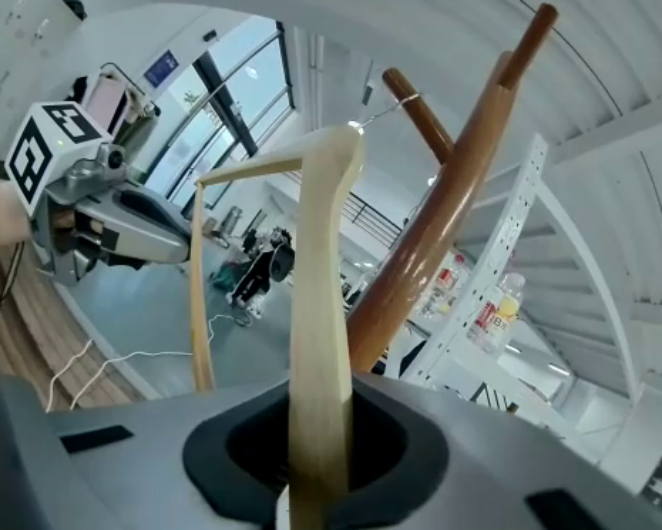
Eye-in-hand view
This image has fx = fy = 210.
Question: What distance is the spot at <409, 90> from the camera at, in centimetres?
Answer: 13.9 cm

Question: For this image, determine the depth of the spot at <170, 83>. [centimetres]
Answer: 181.4 cm

Question: is the spot at <326, 445> more distant from the lens than the spot at <212, 79>
True or false?
Answer: False

Question: Am I right that the spot at <518, 167> is closer to the camera than the spot at <305, 232>, or not? True or false?
Answer: False

Question: Report the depth value at the spot at <439, 345>. [centimetres]
Answer: 36.7 cm

Question: How far would I have to move to get from the spot at <326, 445> to the spot at <305, 232> in a straight line, in centimetres?
Answer: 9.8 cm

Question: Estimate, in the real 3D scene, the distance from the spot at <409, 90> to the spot at <212, 79>. [centimetres]
Answer: 414.2 cm

